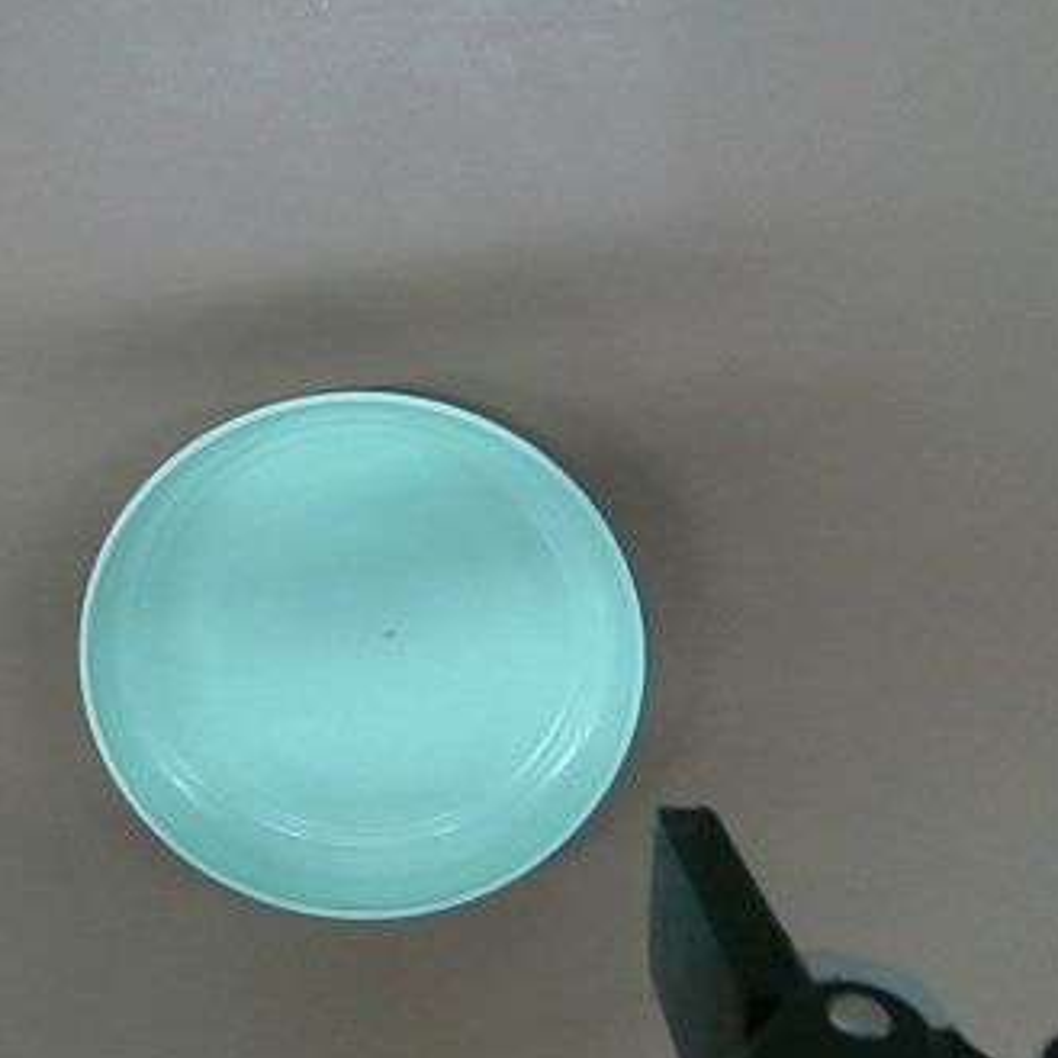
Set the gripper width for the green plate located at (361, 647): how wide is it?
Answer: 0.198 metres
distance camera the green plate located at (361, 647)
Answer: 0.455 metres
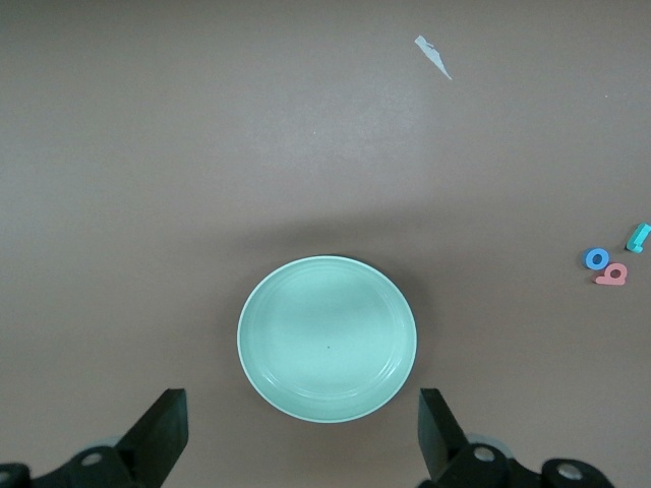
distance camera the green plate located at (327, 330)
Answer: 0.452 metres
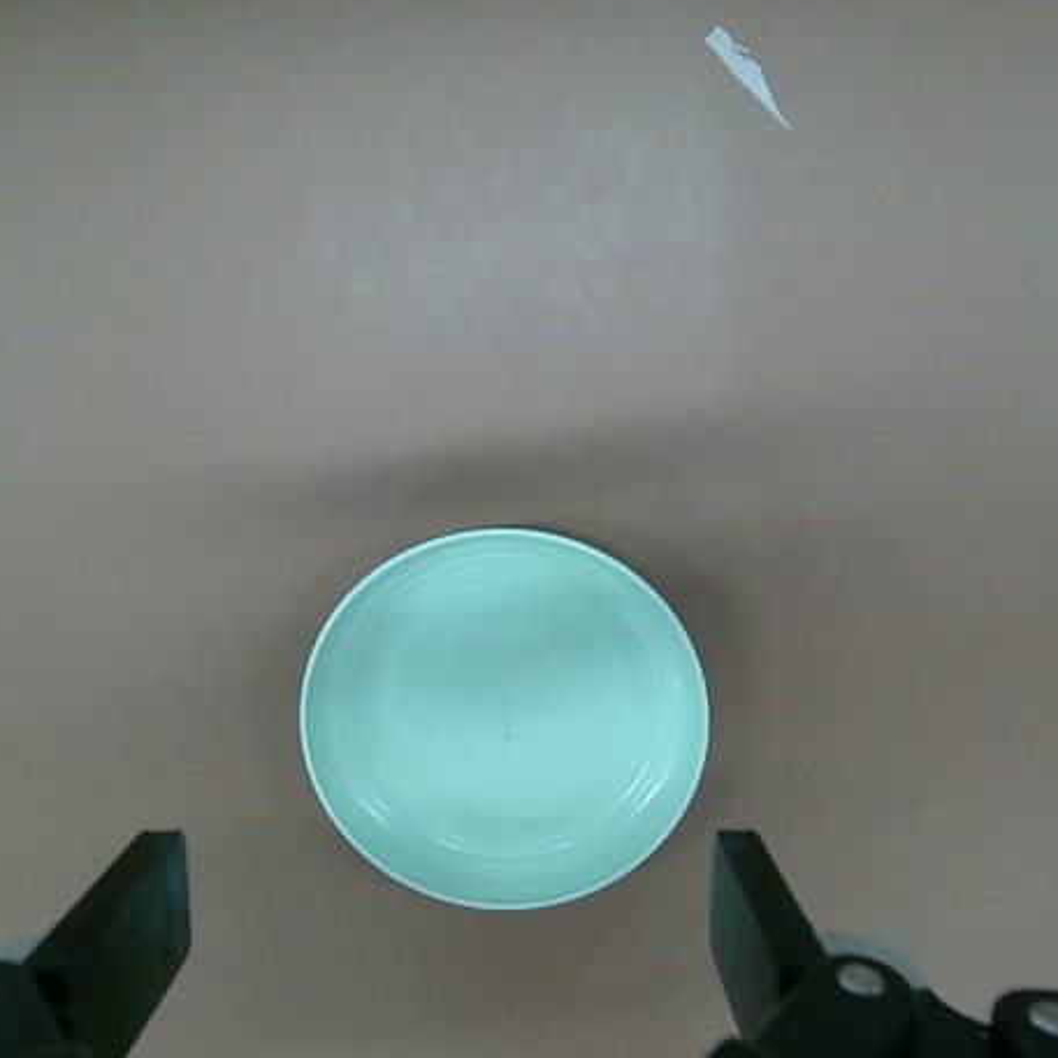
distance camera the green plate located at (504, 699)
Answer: 0.453 metres
